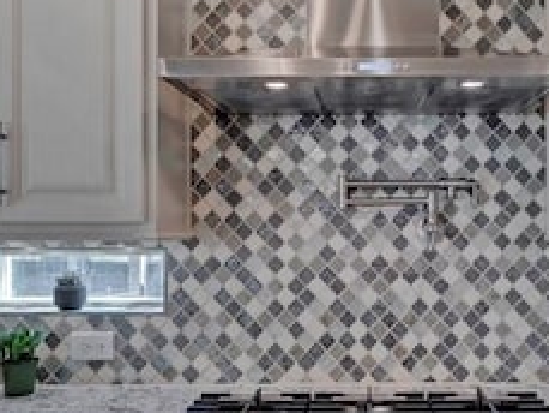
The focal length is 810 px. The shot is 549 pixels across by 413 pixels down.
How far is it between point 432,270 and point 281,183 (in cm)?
49

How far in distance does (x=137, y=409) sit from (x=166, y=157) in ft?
2.09

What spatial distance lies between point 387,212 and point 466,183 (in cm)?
24

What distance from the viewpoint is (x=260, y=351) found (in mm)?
2298

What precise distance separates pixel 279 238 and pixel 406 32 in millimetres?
679

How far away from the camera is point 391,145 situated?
2.27 m

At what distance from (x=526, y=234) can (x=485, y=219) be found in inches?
4.8

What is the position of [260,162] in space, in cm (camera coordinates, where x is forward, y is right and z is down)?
(231, -3, -12)

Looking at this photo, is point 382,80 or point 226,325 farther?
point 226,325

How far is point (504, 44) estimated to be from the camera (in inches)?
87.8

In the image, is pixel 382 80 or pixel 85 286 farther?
pixel 85 286

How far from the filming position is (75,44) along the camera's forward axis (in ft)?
6.51

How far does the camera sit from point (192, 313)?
7.62 feet

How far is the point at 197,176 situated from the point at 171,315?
399mm

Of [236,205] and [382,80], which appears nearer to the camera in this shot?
[382,80]

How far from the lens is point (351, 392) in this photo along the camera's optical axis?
2.19m

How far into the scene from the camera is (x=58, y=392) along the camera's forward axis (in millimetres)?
2296

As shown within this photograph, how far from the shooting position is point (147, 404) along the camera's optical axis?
214 centimetres

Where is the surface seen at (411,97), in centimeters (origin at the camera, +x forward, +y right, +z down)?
(203, 35, -28)

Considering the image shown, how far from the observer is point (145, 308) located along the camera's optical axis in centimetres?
234

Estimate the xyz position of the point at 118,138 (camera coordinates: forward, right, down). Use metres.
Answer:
(1.97, -0.36, -0.16)
